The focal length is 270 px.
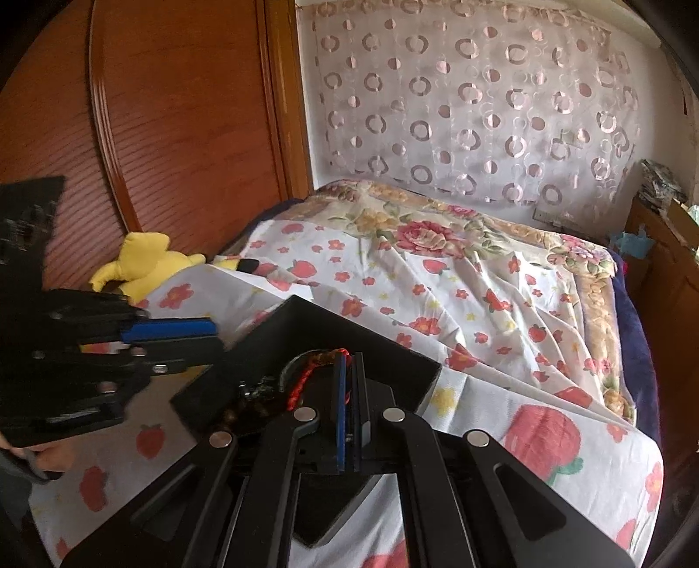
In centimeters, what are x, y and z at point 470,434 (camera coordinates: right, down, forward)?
(3.6, 4.2, 6.6)

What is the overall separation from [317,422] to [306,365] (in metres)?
0.141

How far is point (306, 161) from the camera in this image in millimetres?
1985

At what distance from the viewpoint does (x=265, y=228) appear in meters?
0.910

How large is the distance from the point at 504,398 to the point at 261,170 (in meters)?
1.136

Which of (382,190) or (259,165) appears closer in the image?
(259,165)

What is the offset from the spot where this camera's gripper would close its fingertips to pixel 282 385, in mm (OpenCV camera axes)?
(-52, 34, 68)

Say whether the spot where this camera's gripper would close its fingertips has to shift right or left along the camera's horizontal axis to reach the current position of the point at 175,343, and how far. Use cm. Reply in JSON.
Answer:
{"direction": "left", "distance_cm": 8.8}

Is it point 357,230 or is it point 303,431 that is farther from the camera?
point 357,230

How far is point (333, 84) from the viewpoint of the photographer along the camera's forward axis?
1521mm

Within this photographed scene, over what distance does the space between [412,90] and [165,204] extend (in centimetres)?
158.4

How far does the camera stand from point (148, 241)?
0.477m

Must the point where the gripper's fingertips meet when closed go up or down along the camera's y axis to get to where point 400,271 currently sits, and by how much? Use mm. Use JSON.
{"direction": "up", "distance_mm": 102}

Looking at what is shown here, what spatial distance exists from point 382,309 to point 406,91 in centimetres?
157.3

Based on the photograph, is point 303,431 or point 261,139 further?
point 261,139

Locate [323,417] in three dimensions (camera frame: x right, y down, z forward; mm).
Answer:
(-8, 40, 81)

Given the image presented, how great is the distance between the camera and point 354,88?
148.6 centimetres

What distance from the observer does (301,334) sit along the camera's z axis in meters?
0.218

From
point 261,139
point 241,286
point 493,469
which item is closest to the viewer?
point 493,469

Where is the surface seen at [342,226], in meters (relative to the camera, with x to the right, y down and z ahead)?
(-0.020, -0.245, 0.945)

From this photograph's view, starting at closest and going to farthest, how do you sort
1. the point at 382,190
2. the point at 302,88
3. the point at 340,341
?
1. the point at 340,341
2. the point at 382,190
3. the point at 302,88

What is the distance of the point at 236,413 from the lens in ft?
0.583

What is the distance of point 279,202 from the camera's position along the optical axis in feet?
3.847

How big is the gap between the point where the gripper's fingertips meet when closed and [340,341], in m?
0.067

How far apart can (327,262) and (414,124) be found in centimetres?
134.9

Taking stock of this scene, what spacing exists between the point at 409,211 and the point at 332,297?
2.127 feet

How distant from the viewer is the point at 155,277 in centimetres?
52.5
